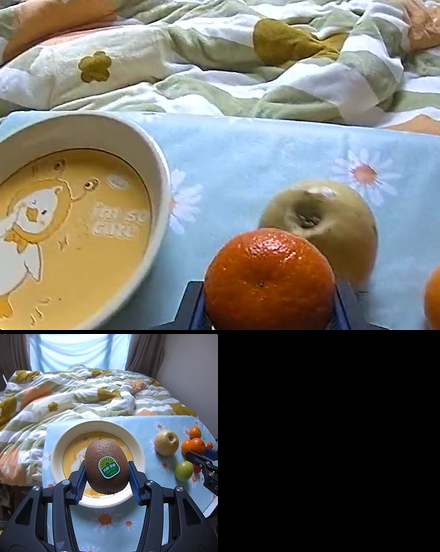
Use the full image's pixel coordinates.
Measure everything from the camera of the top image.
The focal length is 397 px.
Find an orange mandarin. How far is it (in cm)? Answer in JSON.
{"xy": [269, 290], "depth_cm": 9.7}
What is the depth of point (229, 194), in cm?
28.5
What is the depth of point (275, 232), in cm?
11.4
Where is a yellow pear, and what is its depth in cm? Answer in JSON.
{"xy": [328, 216], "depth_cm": 20.2}
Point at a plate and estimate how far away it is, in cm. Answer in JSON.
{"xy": [148, 166], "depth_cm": 27.1}
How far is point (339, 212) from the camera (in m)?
0.202
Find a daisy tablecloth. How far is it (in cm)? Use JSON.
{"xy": [426, 166], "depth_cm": 29.9}
